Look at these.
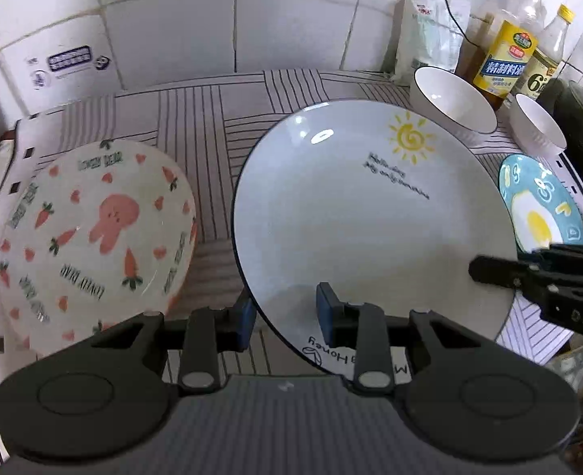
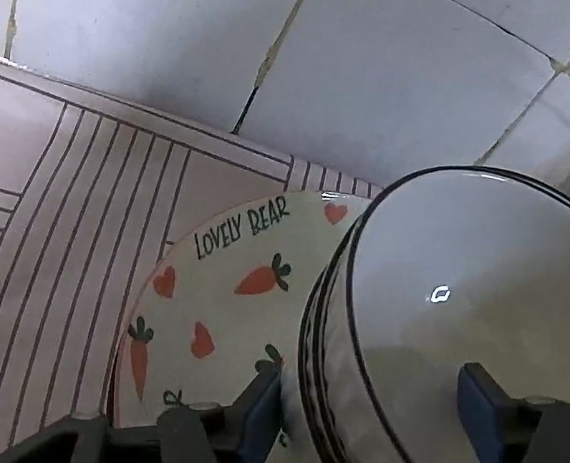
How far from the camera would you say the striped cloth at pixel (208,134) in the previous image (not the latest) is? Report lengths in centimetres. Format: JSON {"answer_cm": 29}
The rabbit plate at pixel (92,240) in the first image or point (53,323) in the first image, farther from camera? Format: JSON {"answer": "rabbit plate at pixel (92,240) in the first image"}
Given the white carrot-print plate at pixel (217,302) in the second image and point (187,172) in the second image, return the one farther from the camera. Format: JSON {"answer": "point (187,172) in the second image"}
